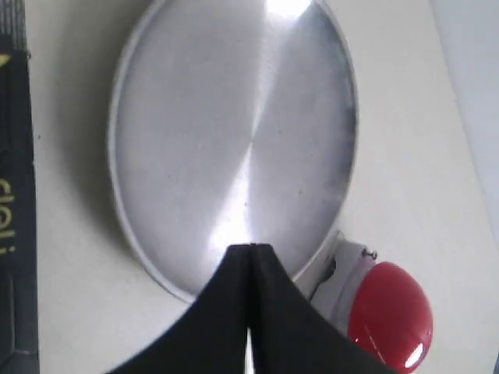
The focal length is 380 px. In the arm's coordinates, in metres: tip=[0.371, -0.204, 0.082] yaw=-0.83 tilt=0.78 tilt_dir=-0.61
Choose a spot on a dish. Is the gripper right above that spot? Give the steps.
Dish: pixel (234, 132)
Spot straight below the gripper: (130, 212)
Error right in the image ~ 0.076 m
Error up in the image ~ 0.030 m
Image right, in the arm's axes = (cos(yaw), sin(yaw)) = (cos(-0.83), sin(-0.83)) = (0.675, -0.738)
Image up, in the arm's axes = (-sin(yaw), cos(yaw)) = (0.738, 0.675)
Move = error right * image right + error up * image up = 0.076 * (0.675, -0.738) + 0.030 * (0.738, 0.675) = (0.073, -0.036) m
Goal = tip + move = (0.371, -0.204) + (0.073, -0.036) = (0.444, -0.240) m
Length of the move = sqrt(0.073**2 + (-0.036)**2) = 0.081 m
Lined up (within 0.02 m)? 0.081 >= 0.02, so no
